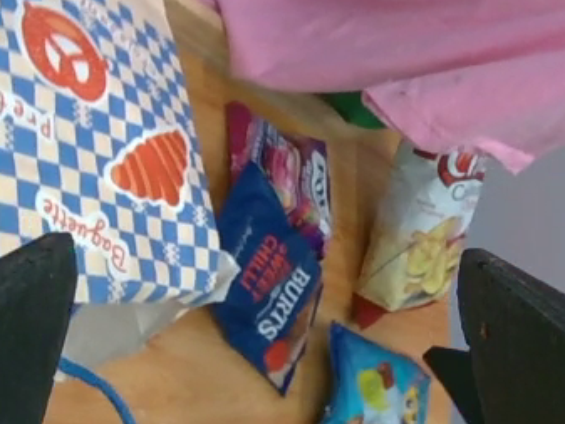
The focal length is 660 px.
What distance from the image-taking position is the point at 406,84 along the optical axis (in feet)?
1.515

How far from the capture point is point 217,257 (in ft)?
1.189

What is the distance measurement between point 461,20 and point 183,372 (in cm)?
36.6

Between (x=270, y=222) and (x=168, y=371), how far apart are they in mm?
160

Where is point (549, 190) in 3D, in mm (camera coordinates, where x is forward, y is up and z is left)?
(946, 32, -382)

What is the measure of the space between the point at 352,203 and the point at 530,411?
2.276 ft

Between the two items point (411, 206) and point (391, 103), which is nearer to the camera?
point (391, 103)

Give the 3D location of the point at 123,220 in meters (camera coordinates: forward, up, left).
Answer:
(0.303, -0.004, 0.074)

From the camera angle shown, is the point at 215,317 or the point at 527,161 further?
the point at 215,317

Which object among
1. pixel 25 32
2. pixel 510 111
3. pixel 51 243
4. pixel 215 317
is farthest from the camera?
pixel 215 317

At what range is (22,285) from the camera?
119 millimetres

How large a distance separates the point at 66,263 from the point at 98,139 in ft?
0.551

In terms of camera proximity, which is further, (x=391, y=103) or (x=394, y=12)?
(x=394, y=12)

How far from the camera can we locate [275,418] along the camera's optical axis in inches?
25.20

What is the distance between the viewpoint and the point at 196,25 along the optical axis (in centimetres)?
59.1

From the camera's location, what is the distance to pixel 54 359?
139 mm

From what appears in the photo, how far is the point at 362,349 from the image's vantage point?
697 mm

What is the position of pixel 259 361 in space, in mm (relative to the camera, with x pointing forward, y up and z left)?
(619, -139, 22)

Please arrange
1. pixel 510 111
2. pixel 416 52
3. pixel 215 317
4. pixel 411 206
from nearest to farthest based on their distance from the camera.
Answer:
1. pixel 510 111
2. pixel 416 52
3. pixel 215 317
4. pixel 411 206

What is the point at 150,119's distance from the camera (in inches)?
13.44

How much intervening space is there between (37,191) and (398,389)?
0.538 metres

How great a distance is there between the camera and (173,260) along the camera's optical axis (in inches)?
13.09

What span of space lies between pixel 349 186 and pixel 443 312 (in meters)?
0.253
